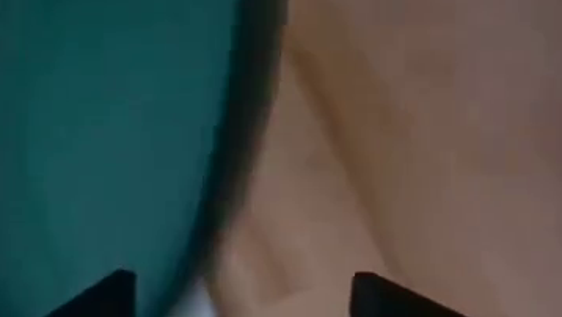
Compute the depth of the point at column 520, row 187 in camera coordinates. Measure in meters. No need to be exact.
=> It's about 0.27 m away.
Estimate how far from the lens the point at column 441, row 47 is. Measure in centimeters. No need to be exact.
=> Its depth is about 28 cm.
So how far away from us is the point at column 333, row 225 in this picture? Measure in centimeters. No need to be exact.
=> 31 cm.
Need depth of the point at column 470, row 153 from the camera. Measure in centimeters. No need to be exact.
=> Depth: 28 cm.
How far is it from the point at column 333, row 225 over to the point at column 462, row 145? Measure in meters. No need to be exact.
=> That's roughly 0.08 m.
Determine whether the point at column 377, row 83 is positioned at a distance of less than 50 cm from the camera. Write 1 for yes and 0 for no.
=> 1
